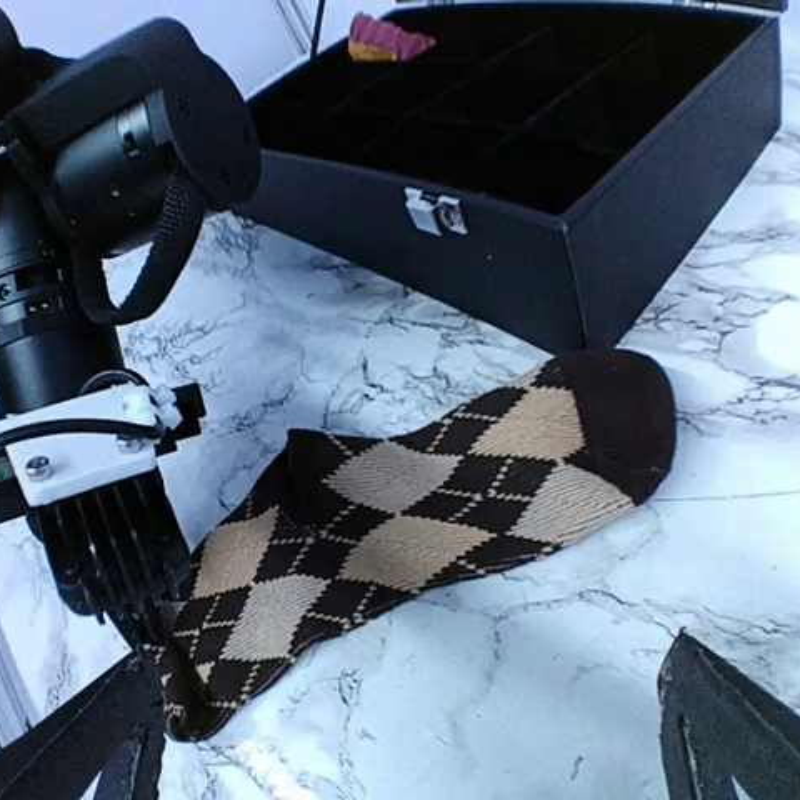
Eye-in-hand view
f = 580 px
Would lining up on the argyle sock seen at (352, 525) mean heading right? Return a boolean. false
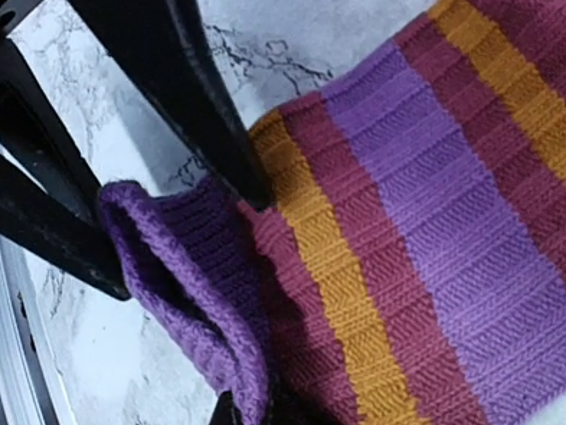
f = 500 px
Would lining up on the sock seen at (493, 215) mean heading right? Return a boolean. true
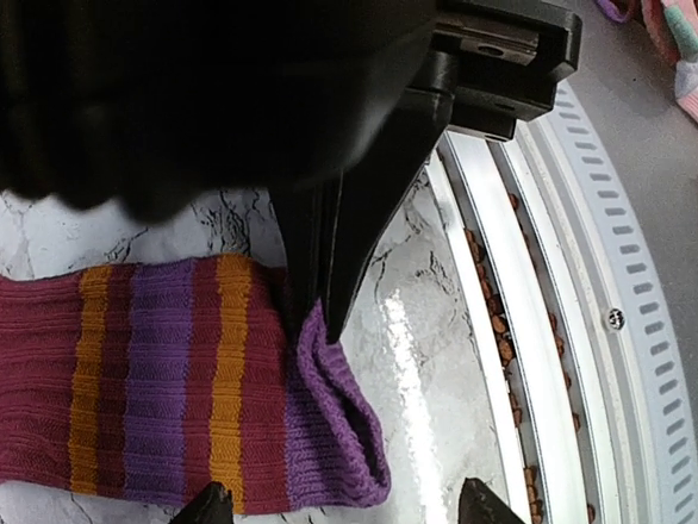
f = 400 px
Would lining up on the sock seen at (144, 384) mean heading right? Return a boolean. false
